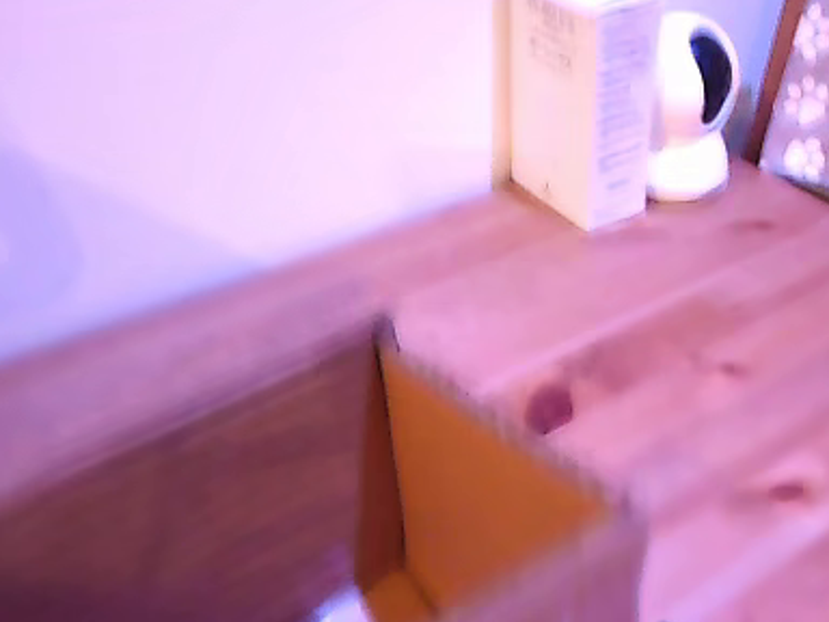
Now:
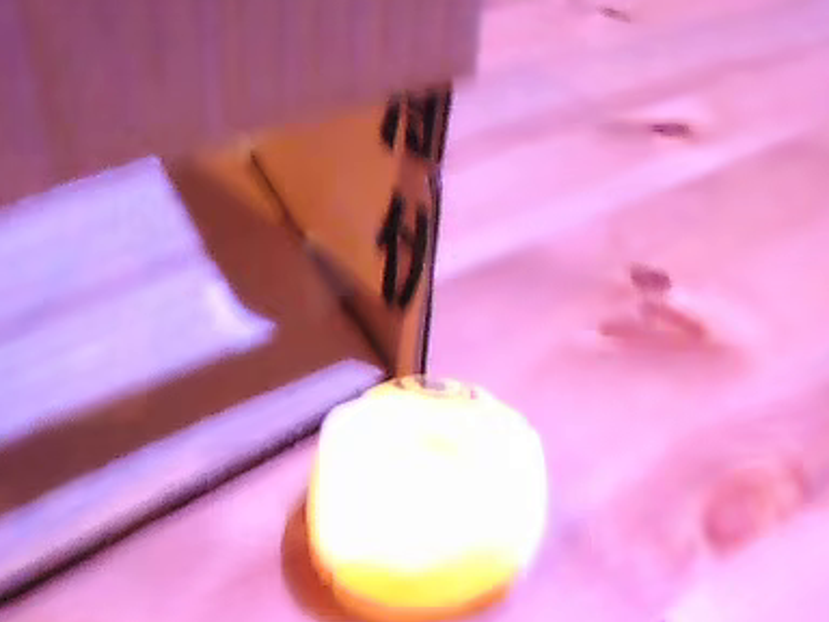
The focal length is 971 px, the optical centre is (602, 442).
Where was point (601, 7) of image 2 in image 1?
[720, 365]
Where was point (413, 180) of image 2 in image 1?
out of view
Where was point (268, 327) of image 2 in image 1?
out of view
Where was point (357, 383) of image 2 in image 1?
out of view
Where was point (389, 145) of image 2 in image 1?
out of view
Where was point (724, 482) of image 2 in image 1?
out of view
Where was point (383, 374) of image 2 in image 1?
out of view
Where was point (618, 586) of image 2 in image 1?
out of view
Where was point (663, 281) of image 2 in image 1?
out of view
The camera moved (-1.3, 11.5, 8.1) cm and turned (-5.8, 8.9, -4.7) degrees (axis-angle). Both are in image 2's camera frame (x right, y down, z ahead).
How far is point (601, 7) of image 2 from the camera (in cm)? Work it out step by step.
Same point in image 1: (720, 365)
Lens distortion: small
Without the rotation = (720, 365) rotated by (5.8, -8.9, 4.7) degrees = (579, 270)
Shift in y = 270 - 7 = 263 px
Pixels from centre = 270 - 442 = -172 px
Depth = (focal length × move down - pixels from centre × move ahead) / shift = (971 × 11.5 - (-172) × 8.1) / 263 = (11166.5 - (-1393.2)) / 263 = 12559.7 / 263 = 47.8 cm
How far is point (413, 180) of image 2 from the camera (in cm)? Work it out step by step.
Same point in image 1: out of view, so can't triangulate
Depth ≈ 23.4 cm
